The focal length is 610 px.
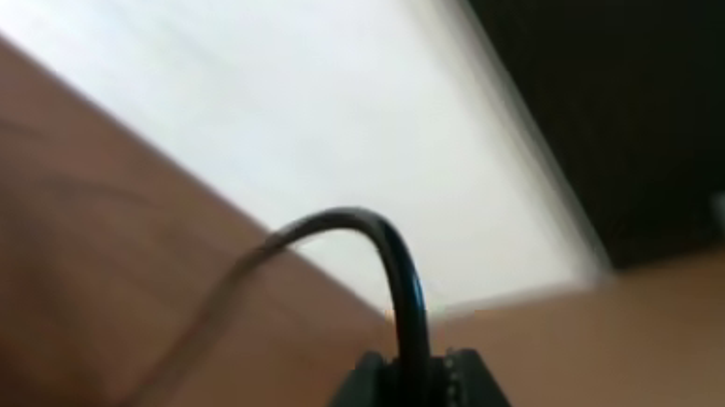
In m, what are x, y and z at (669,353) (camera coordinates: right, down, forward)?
(0.453, 0.222, 0.865)

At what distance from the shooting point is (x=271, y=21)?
545mm

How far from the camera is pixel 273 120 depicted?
65.5 cm

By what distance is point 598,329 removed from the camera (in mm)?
948

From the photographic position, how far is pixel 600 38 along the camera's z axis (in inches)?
25.02

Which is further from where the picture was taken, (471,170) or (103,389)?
(471,170)

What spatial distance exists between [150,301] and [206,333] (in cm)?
8.1

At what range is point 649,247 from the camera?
0.92 m

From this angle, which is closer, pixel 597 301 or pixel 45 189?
pixel 45 189

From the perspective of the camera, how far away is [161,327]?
0.64m

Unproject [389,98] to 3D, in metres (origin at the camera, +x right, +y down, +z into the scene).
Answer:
(0.029, -0.109, 0.620)

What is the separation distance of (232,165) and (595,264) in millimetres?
562

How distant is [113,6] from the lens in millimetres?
541

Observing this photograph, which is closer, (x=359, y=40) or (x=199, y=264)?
(x=359, y=40)

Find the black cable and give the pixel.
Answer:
[408,297]

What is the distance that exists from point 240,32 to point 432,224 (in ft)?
1.23

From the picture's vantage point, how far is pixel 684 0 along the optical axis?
0.60 metres

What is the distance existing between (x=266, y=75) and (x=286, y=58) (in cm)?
3.1
